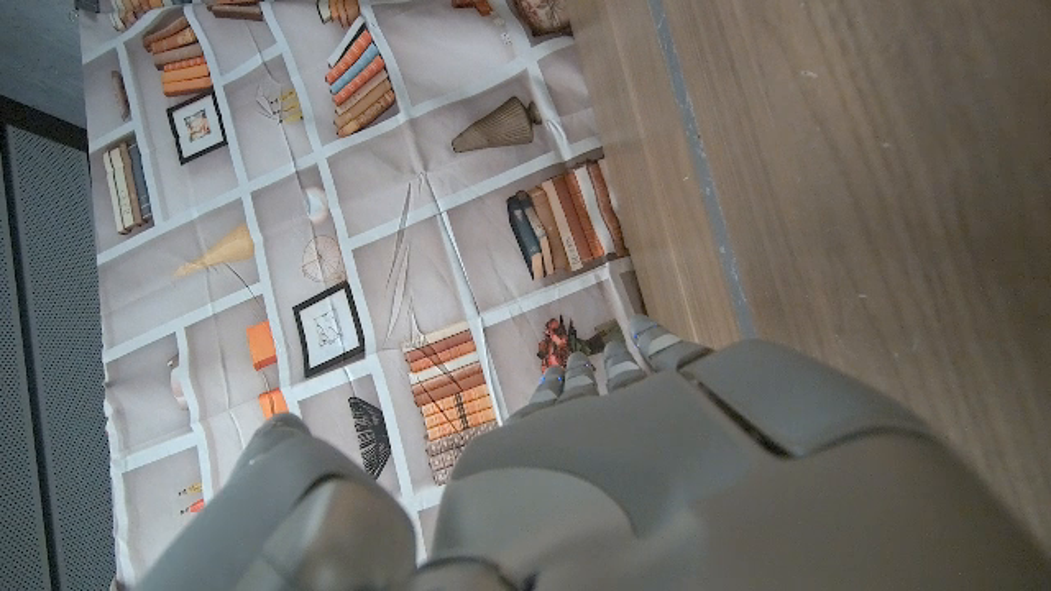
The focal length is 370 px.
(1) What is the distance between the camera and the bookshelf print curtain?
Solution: Relative to the camera, the bookshelf print curtain sits at a depth of 0.570m.
